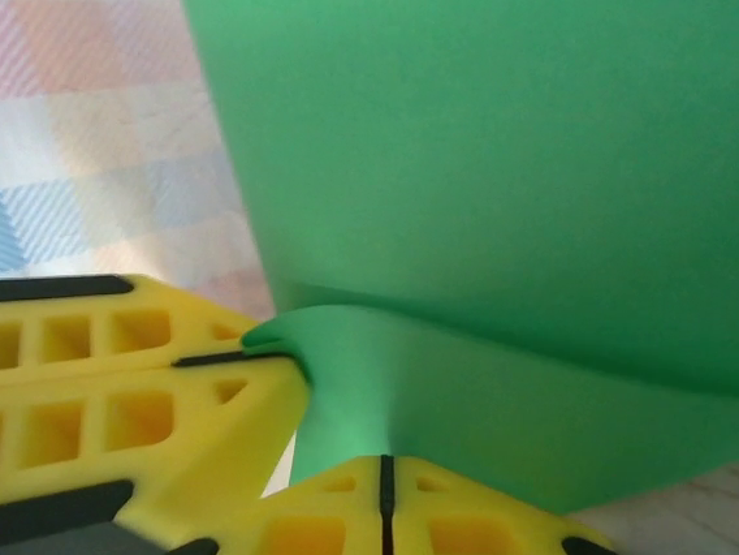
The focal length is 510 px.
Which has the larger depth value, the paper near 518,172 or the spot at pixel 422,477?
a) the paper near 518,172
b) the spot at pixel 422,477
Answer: b
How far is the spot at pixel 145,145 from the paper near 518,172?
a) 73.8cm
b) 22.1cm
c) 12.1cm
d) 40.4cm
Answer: c
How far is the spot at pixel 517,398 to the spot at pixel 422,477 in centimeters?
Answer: 2.4cm
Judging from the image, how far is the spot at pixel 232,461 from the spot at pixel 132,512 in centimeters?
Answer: 1.7cm
